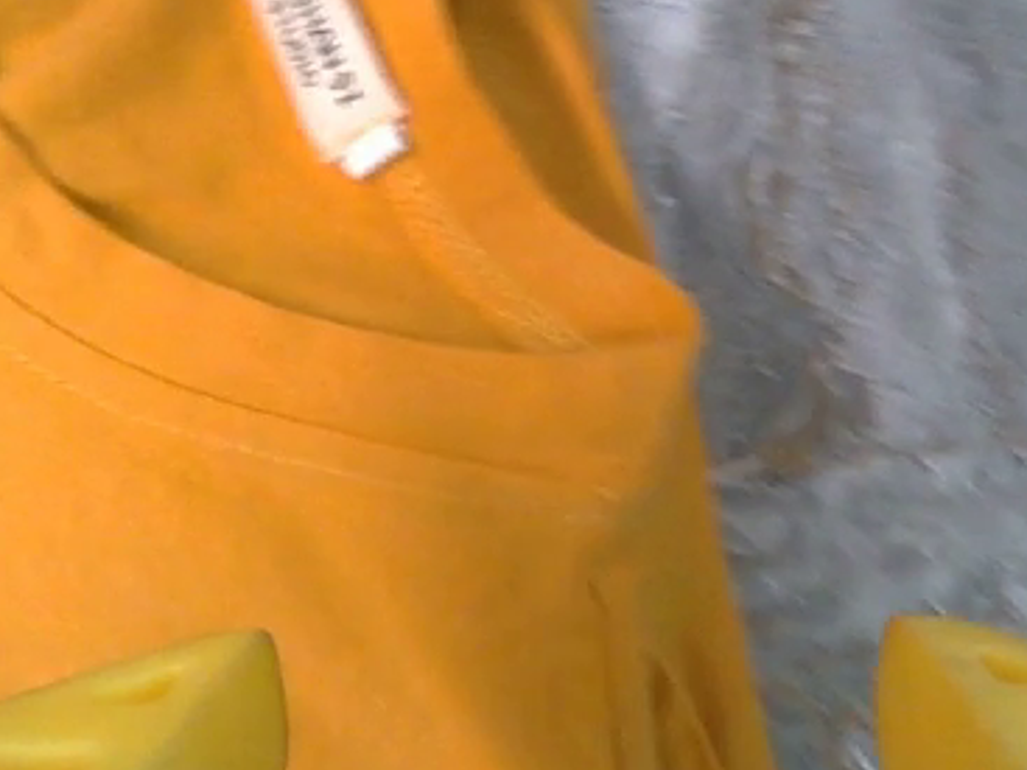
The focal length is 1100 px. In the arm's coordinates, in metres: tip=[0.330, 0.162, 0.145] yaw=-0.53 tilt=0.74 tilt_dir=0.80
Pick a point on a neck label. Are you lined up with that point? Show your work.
Neck label: at (320, 35)
Going straight down, the gripper lands at: (480, 636)
Error right in the image ~ -0.026 m
Error up in the image ~ 0.092 m
Image right, in the arm's axes = (cos(yaw), sin(yaw)) = (cos(-0.53), sin(-0.53)) = (0.863, -0.506)
Image up, in the arm's axes = (-sin(yaw), cos(yaw)) = (0.506, 0.863)
Move = error right * image right + error up * image up = -0.026 * (0.863, -0.506) + 0.092 * (0.506, 0.863) = (0.024, 0.093) m
Goal = tip + move = (0.330, 0.162) + (0.024, 0.093) = (0.354, 0.255) m
Length of the move = sqrt(0.024**2 + 0.093**2) = 0.096 m
Lined up (within 0.02 m)? 0.096 >= 0.02, so no
